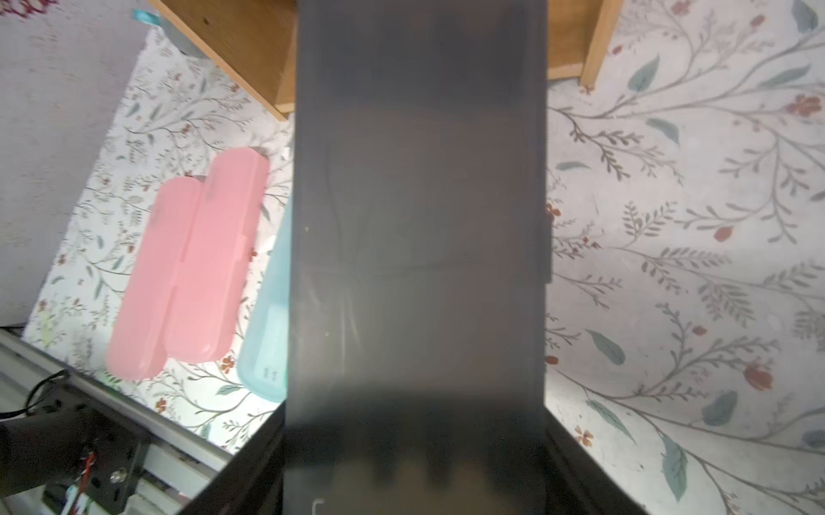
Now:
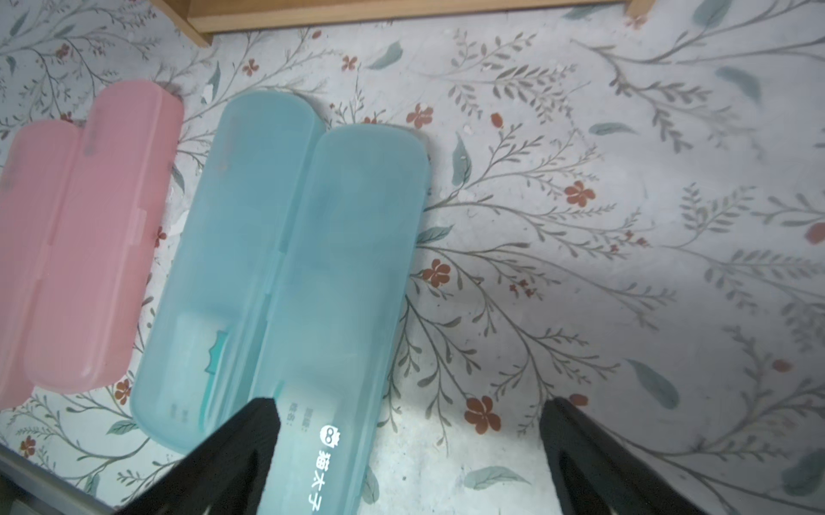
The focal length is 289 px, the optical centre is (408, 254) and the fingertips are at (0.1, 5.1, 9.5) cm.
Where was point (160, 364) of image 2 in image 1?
[256, 341]
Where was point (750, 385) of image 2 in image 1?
[676, 345]
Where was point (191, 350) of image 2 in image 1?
[279, 330]
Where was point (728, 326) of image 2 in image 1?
[659, 303]
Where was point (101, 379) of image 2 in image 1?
[214, 354]
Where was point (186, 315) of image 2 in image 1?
[275, 306]
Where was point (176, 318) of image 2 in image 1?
[268, 309]
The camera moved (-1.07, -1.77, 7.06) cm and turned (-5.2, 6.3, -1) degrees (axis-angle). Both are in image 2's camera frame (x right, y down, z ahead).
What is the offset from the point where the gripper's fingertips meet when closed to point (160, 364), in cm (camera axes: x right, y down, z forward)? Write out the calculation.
In image 1: (256, 341)
Lens distortion: small
Without the rotation = (256, 341) rotated by (5.2, -6.3, 1) degrees = (216, 315)
Parallax in x = 216 - 160 = 56 px
Pixels from centre = 216 - 408 = -192 px
Depth = (focal length * move right - pixels from centre * move ahead) / parallax = (289 * (-1.07) - (-192) * 7.06) / 56 = (-309.23 - (-1355.52)) / 56 = 1046.29 / 56 = 18.7 cm
Right of the camera ~ -16.1 cm
Down from the camera ~ 6.7 cm
Offset = (right, down, depth) - fingertips = (-16.1, 6.7, 18.7) - (0.1, 5.1, 9.5) = (-16.2, 1.6, 9.2) cm
Would closing now pinch that exact spot? no
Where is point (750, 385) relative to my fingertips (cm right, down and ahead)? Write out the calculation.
In image 1: (676, 345)
Lens distortion: small
Without the rotation = (676, 345) rotated by (5.2, -6.3, 1) degrees = (616, 314)
Parallax in x = 616 - 750 = -134 px
Pixels from centre = 616 - 408 = 208 px
Depth = (focal length * move right - pixels from centre * move ahead) / parallax = (289 * (-1.07) - 208 * 7.06) / (-134) = (-309.23 - 1468.48) / (-134) = -1777.71 / (-134) = 13.3 cm
Right of the camera ~ 15.8 cm
Down from the camera ~ 5.7 cm
Offset = (right, down, depth) - fingertips = (15.8, 5.7, 13.3) - (0.1, 5.1, 9.5) = (15.7, 0.6, 3.8) cm
Would closing now pinch that exact spot? no
